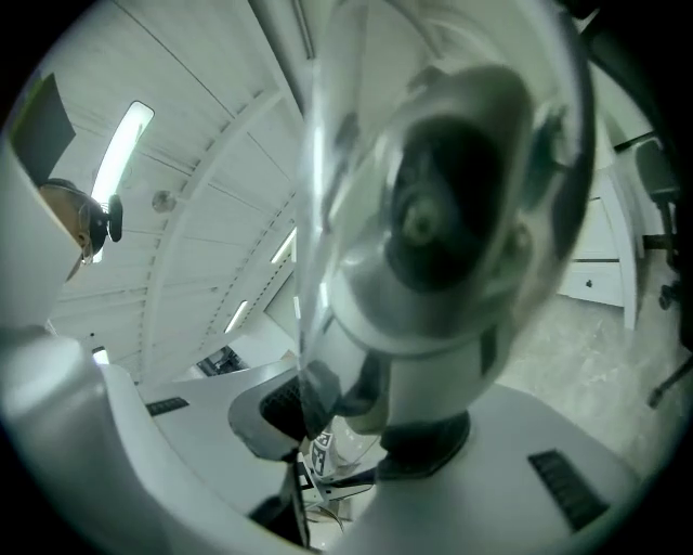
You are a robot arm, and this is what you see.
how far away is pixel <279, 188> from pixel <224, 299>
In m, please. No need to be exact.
2.74 meters
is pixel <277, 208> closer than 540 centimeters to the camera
yep
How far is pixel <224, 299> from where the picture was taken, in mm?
3250 millimeters
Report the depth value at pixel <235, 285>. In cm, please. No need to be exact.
333 centimeters
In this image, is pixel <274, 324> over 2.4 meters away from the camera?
yep
